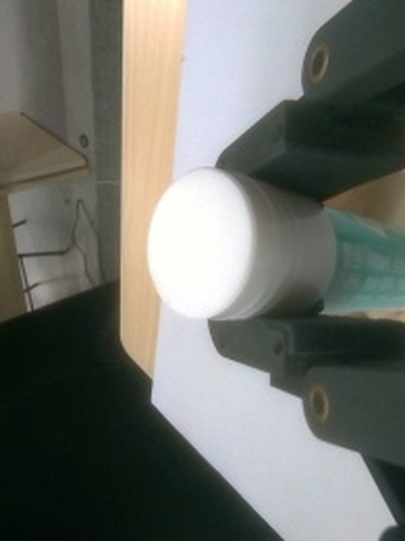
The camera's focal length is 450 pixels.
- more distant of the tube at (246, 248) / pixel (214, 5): Pixel (214, 5)
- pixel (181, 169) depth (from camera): 36.6 cm
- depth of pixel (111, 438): 103.5 cm
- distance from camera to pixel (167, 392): 51.9 cm
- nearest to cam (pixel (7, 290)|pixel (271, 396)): Pixel (271, 396)
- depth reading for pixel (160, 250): 8.9 cm
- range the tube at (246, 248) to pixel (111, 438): 106.0 cm
